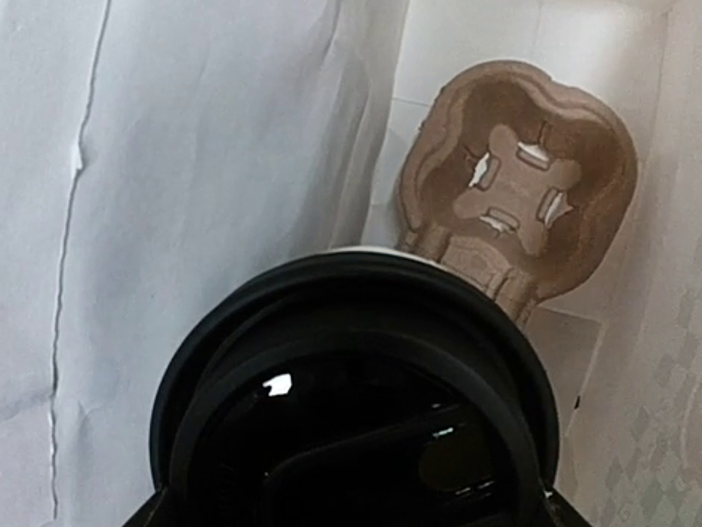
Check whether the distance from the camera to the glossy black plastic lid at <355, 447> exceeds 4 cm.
Yep
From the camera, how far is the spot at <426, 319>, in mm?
Around 89 mm
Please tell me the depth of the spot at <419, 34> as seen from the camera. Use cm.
Around 27.9 cm
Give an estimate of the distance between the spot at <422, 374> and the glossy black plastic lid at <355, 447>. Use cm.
Around 1.7 cm
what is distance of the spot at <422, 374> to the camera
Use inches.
Around 3.2 in
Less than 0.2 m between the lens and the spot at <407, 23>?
Nope
